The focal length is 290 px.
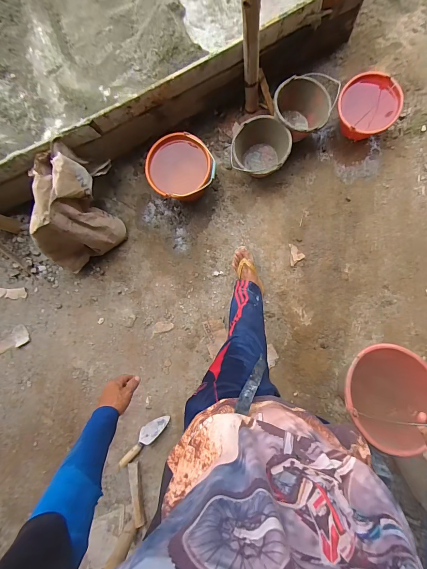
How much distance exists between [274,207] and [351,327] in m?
0.646

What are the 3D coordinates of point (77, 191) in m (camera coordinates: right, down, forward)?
(-0.532, -0.364, 1.136)

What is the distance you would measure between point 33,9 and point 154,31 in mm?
765

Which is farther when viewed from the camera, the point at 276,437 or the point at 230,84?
the point at 230,84

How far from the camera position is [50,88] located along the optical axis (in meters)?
1.459

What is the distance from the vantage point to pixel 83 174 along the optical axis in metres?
1.187

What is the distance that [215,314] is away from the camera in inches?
53.57

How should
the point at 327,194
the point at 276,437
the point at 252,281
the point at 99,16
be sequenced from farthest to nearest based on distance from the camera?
the point at 99,16 > the point at 327,194 > the point at 252,281 > the point at 276,437

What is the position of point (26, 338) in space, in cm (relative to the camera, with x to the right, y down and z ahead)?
(-93.8, 27.4, 146.3)

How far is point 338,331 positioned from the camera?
127.4 centimetres

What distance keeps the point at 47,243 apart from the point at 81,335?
0.488 metres

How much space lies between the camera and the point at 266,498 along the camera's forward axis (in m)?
0.264

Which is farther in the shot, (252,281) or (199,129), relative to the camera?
(199,129)

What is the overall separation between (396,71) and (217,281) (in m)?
1.239

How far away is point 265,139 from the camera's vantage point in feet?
4.453

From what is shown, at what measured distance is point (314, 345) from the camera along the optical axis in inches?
50.46

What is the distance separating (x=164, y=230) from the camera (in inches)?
55.67

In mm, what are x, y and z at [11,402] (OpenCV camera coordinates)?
(-1032, 605, 1487)

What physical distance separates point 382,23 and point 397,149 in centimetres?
58.4

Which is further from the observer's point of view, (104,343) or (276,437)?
(104,343)

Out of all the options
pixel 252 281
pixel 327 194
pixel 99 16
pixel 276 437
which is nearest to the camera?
pixel 276 437

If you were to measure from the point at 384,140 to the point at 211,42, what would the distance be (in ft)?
2.945

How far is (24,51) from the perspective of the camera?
152.0 centimetres
